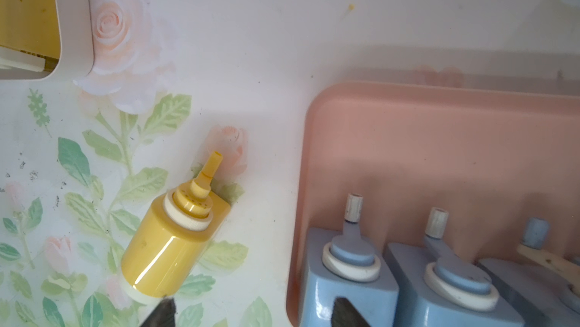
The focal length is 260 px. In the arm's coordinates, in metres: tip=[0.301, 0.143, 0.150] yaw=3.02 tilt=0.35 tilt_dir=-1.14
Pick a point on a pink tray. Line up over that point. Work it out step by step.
Pink tray: at (502, 158)
Spot straight below the gripper: (283, 196)
Gap right in the picture ≈ 0.164 m
Gap up in the picture ≈ 0.038 m
Picture right, in the arm's axes = (cos(yaw), sin(yaw)) = (cos(3.02), sin(3.02)) = (-0.993, 0.121)
Picture up, in the arm's axes = (-sin(yaw), cos(yaw)) = (-0.121, -0.993)
Move = gap right × picture right + gap up × picture up = 0.164 × (-0.993, 0.121) + 0.038 × (-0.121, -0.993) = (-0.167, -0.018) m
Goal = tip + move = (0.301, 0.143) + (-0.167, -0.018) = (0.134, 0.125) m
Length of the move = √((-0.167)² + (-0.018)²) = 0.168 m
Lined up already (within 0.02 m)? 0.168 ≥ 0.02, so no
